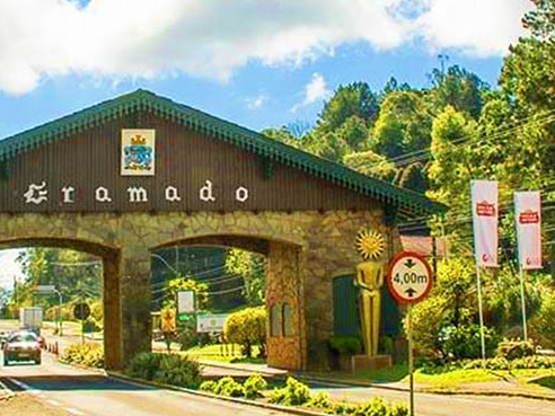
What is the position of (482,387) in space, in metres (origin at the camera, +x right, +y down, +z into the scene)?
(4.97, 4.37, 25.55)

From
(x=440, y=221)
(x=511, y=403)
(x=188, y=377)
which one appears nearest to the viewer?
(x=511, y=403)

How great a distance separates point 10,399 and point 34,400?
2.01 ft

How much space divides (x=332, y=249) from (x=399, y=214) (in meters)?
2.91

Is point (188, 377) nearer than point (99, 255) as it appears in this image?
Yes

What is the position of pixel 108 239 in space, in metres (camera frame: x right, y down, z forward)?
(-5.64, 1.05, 34.03)

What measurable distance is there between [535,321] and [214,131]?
1396 cm

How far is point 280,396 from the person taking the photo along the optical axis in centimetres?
2165

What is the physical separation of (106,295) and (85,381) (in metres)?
6.92

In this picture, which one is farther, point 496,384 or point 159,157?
point 159,157

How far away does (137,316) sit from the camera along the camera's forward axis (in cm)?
3494

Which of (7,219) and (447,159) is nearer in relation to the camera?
(7,219)

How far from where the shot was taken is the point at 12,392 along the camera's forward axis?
85.5ft

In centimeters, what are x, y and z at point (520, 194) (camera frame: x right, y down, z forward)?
(739, -43, 3188)

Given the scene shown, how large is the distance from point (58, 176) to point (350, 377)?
37.7 feet

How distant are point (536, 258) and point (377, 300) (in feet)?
19.0

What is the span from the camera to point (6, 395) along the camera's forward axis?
24.8m

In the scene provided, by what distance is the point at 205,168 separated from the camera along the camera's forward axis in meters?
35.0

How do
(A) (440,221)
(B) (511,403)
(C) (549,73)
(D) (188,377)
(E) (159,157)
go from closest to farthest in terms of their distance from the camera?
(B) (511,403) < (D) (188,377) < (E) (159,157) < (C) (549,73) < (A) (440,221)

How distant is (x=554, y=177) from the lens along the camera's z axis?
54.2 m

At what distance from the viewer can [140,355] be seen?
3299cm

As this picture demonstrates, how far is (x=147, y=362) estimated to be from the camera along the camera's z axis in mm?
32133

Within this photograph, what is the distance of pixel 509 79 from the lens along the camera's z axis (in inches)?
2658
